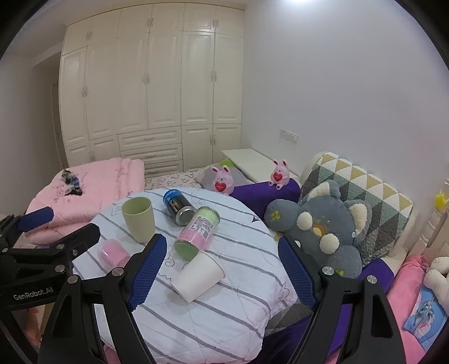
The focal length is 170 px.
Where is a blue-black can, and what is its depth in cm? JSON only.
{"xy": [176, 203], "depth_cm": 46.1}
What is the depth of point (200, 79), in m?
1.737
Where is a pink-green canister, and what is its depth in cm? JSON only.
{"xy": [195, 237], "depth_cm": 35.2}
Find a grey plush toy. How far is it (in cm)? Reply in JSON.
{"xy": [328, 228], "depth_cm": 66.1}
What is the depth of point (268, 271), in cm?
34.3
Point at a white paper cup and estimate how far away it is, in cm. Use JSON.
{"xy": [203, 272], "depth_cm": 27.9}
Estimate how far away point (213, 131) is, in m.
2.126
